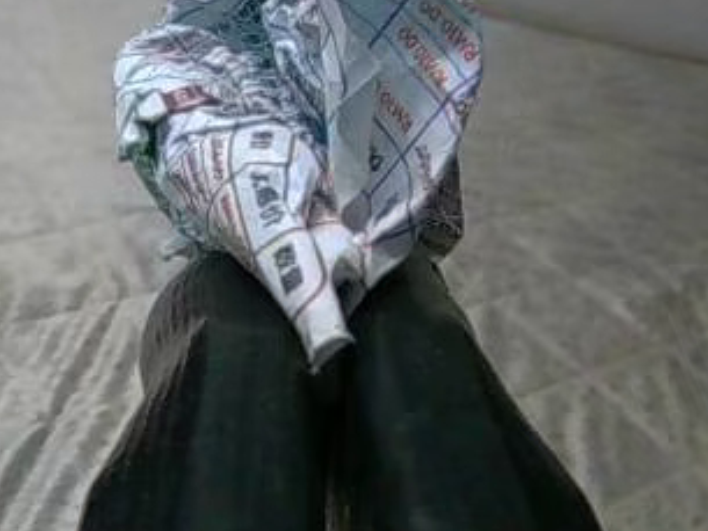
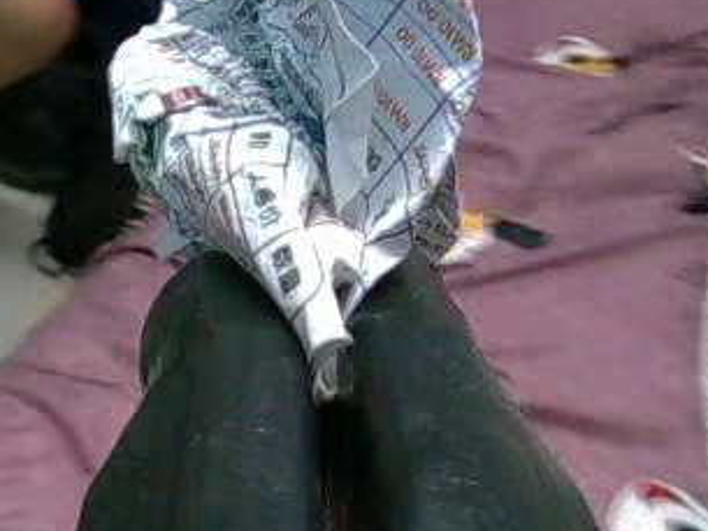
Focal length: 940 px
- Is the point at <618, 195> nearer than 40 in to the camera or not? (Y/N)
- Y
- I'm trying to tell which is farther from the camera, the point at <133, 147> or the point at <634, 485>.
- the point at <634, 485>
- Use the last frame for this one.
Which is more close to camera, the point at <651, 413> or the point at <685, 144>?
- the point at <651, 413>
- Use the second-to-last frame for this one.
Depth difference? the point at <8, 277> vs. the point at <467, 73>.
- 22.3 in
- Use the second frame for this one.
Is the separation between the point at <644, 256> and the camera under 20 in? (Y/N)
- N
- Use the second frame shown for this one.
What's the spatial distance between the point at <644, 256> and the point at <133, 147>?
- 28.5 in
